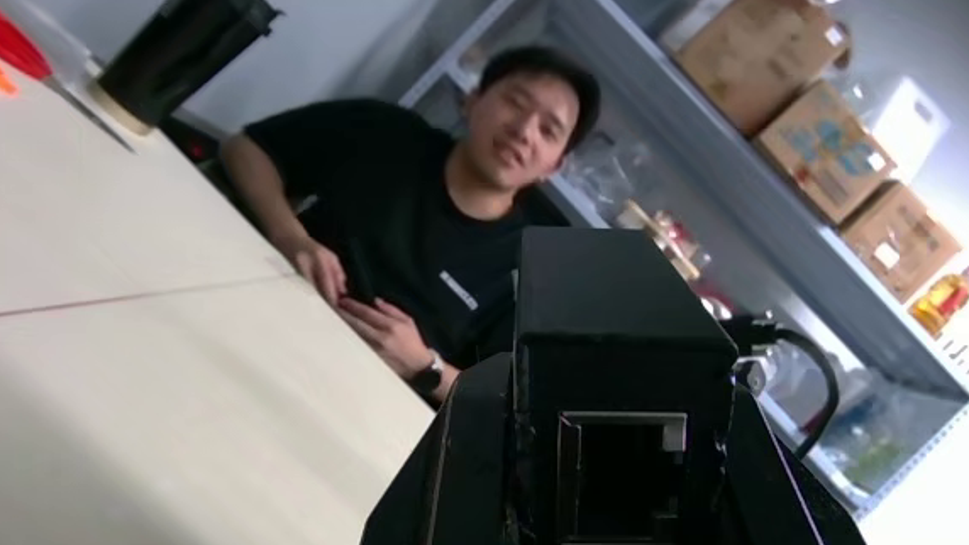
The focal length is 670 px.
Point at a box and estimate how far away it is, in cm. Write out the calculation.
Pixel: (819, 144)
Endpoints: (788, 110), (871, 194)
Span in pixels = sqrt((871 - 788)^2 + (194 - 110)^2) = 118 px
True span ≈ 25.1 cm
Distance = focal length * true span / span in pixels = 670 * 25.1 / 118 = 142.5 cm
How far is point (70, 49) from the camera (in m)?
0.662
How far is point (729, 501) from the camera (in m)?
0.066
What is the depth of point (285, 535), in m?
0.343
